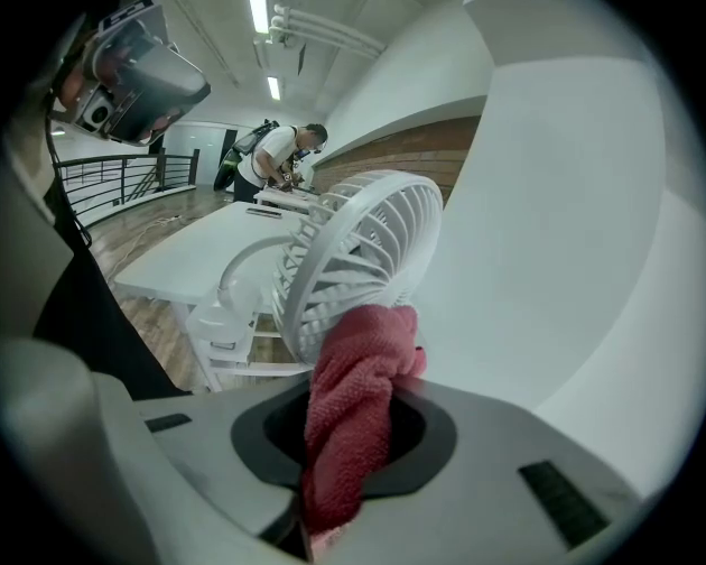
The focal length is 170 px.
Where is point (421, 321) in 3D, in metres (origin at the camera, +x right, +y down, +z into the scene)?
(0.169, 0.095, 0.393)

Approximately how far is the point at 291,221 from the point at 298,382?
719 millimetres

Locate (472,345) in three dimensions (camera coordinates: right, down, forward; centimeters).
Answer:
(22.6, 12.0, 27.1)

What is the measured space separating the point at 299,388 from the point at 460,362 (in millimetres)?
335

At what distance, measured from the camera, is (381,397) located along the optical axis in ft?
0.22

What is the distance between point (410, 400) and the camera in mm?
62

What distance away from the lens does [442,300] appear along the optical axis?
1.157 feet

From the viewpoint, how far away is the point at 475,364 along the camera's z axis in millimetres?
255

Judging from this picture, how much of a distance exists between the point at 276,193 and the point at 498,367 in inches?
61.62

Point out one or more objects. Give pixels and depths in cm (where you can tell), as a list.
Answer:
- fan [358,249]
- red cloth [350,417]: 6.4 cm

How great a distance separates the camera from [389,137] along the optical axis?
3.146ft

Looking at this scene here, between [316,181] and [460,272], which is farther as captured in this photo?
[316,181]

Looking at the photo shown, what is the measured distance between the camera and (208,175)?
326.5 cm

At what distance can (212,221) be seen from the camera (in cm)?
41.8

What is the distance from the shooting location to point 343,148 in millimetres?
1602

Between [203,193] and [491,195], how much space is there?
17.420 feet

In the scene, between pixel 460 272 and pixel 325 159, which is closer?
pixel 460 272

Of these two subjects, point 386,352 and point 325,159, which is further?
point 325,159
